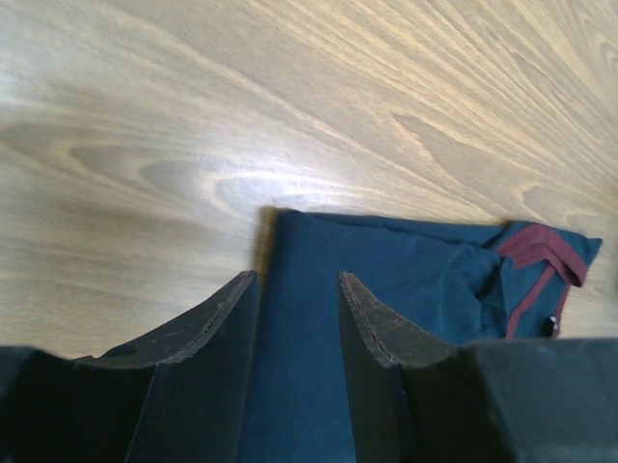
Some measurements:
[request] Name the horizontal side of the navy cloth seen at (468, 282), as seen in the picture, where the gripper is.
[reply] left
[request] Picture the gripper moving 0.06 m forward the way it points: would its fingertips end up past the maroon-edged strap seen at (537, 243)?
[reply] no
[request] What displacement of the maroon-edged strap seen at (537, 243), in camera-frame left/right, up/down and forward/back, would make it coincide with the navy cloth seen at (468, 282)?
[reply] 0.088 m left, 0.030 m down and 0.052 m back
